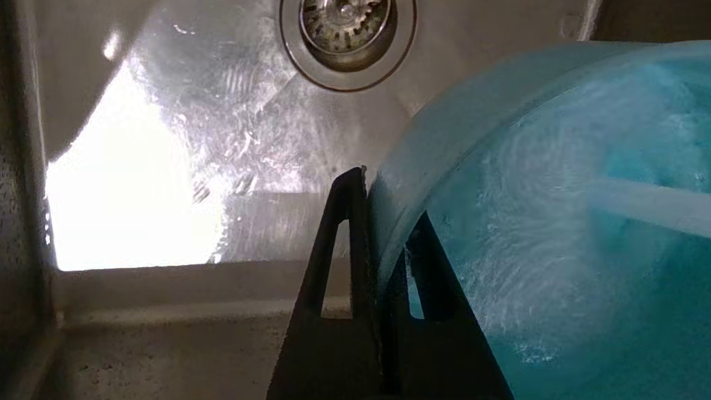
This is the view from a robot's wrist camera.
Operator: How far would I have to move to get from the point at [581, 281] to the point at [525, 285] in a straight line in cm? Tell me briefly.
Robot: Just about 2 cm.
Operator: How far would I have to move to get from the point at [16, 159] to the point at [592, 219] in a straight line in cm? Tell me briefly.
Robot: Just about 36 cm.
Operator: How far would I have to move to get from the point at [337, 38] to the point at [282, 58] in a straight line in cm? Tell me briefly.
Robot: Just about 5 cm.
Operator: Less than 20 cm between the lens and the point at [16, 159]?
Robot: No
Operator: Under 29 cm from the camera, the point at [592, 219]?
Robot: Yes
Operator: Which has the larger distance to the camera, the point at [525, 285] or the point at [282, 58]? Answer in a sentence.
Robot: The point at [282, 58] is deeper.
